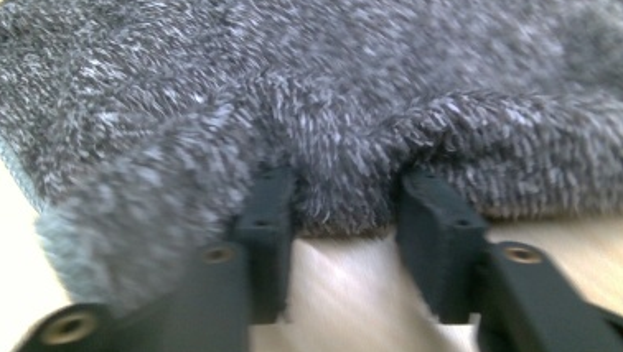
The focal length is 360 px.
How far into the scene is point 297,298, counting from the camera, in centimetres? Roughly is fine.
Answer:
10 centimetres
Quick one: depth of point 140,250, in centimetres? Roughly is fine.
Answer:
9 centimetres
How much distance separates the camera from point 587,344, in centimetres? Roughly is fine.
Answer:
5 centimetres
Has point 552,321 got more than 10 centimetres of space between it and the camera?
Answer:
no
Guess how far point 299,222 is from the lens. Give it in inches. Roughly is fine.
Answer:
4 inches
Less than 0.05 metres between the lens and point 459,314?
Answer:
no
